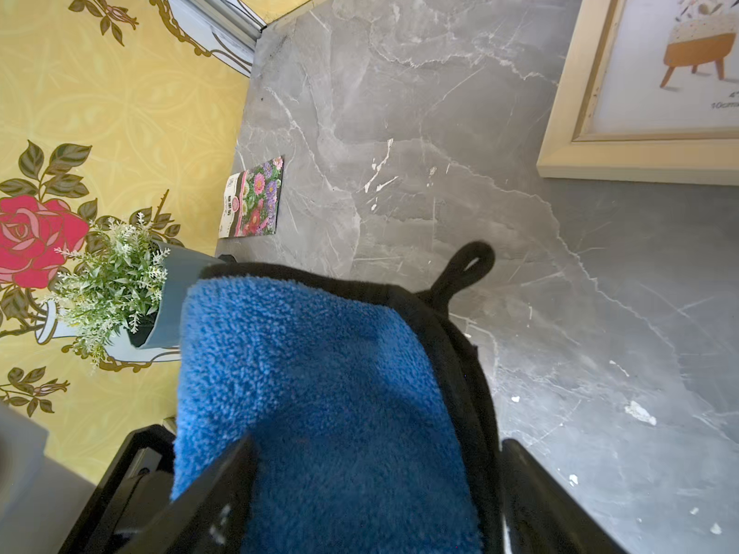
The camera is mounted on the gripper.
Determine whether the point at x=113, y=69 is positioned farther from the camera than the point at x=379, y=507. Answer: yes
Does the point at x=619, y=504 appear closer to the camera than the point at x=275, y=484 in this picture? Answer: no
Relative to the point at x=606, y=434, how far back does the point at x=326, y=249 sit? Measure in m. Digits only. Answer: 0.177
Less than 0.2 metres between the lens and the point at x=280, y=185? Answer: no
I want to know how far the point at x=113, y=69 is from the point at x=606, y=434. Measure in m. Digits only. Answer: 0.707
